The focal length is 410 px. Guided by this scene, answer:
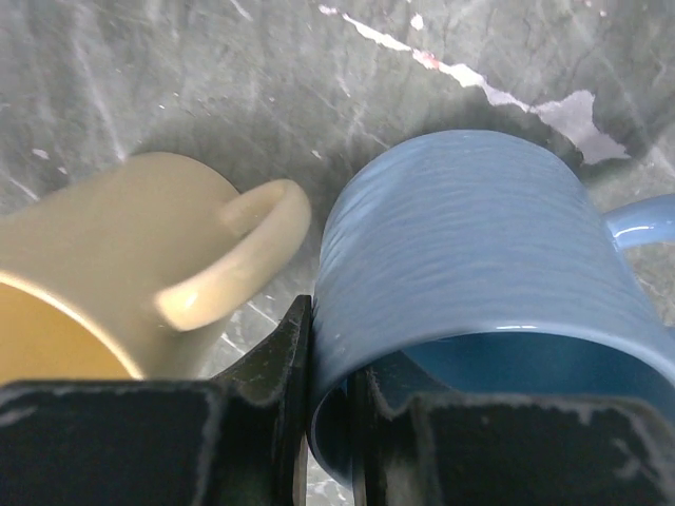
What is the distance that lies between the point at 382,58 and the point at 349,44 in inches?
0.49

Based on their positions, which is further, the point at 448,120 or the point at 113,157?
the point at 113,157

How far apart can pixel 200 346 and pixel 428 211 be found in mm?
79

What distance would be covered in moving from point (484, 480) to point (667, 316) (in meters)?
0.202

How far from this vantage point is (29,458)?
0.032 metres

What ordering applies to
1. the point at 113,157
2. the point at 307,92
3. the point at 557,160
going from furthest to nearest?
the point at 113,157
the point at 307,92
the point at 557,160

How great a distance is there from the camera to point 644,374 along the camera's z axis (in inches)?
3.85

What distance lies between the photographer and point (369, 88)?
5.98 inches

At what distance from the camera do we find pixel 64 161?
18.2 centimetres

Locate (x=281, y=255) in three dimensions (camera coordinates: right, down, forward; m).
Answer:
(-0.015, 0.000, 0.113)

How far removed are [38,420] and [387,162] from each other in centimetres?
11.6

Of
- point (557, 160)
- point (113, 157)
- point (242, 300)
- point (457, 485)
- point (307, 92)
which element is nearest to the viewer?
point (457, 485)

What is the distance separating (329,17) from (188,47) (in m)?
0.054

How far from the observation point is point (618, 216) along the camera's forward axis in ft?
0.387

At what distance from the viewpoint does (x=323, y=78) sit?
15.2 centimetres

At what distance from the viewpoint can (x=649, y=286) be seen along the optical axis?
0.577 feet

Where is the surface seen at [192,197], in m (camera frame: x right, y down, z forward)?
(-0.053, -0.021, 0.151)

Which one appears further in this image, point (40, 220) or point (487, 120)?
point (487, 120)

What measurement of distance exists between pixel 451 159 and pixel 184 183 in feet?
0.319

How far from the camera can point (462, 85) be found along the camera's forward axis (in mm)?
148

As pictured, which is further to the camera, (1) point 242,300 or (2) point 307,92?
(2) point 307,92

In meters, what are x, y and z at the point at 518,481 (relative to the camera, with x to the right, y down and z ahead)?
(0.014, 0.018, 0.032)

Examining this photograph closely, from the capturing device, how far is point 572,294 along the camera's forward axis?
8.1 centimetres
